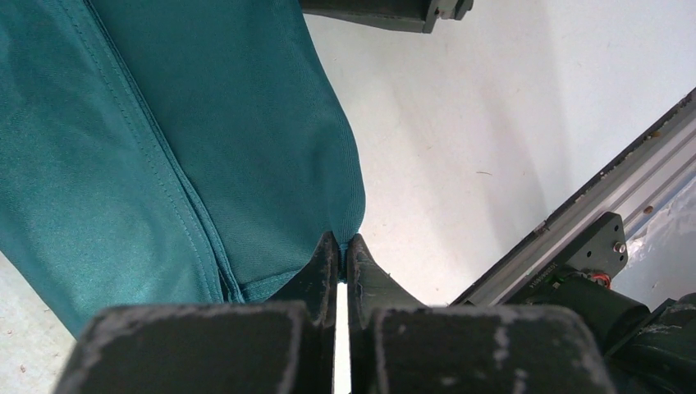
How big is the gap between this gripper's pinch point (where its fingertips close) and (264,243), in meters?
0.042

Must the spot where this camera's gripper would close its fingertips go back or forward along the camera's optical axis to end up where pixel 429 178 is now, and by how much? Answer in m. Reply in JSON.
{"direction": "forward", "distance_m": 0.092}

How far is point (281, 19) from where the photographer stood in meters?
0.140

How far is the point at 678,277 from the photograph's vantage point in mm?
425

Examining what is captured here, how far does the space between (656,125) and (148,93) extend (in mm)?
425

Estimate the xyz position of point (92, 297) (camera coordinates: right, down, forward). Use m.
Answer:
(-0.123, 0.047, 0.166)

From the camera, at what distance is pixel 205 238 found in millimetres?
163

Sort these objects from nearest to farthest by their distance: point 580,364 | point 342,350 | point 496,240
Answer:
point 580,364 → point 342,350 → point 496,240

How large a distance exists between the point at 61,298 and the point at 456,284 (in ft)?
0.814

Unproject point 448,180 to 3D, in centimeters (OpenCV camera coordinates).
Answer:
(7.0, -1.2, 24.8)

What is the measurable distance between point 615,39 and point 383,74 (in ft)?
0.709

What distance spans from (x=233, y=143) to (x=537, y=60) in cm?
22.6

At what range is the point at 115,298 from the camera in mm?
170

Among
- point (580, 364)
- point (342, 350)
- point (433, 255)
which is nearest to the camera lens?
point (580, 364)

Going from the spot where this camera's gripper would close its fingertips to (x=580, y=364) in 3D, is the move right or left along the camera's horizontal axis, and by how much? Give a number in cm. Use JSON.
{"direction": "right", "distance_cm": 2.1}

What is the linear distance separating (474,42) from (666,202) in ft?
1.018

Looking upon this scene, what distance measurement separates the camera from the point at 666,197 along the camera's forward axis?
368 millimetres

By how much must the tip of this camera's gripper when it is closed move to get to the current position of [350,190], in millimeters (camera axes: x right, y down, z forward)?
(2, -21, -16)

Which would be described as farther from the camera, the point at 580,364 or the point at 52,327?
the point at 52,327

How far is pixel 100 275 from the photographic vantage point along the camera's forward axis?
6.50 inches

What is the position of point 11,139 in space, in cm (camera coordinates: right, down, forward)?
(-13.5, -2.4, 13.9)

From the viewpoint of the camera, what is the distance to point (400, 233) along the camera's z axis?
0.242m

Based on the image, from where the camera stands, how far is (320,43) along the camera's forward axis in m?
0.189

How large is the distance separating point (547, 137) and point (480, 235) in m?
0.094

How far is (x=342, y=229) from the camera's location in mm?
132

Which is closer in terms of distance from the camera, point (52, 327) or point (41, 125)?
point (41, 125)

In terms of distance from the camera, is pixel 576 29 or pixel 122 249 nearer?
pixel 122 249
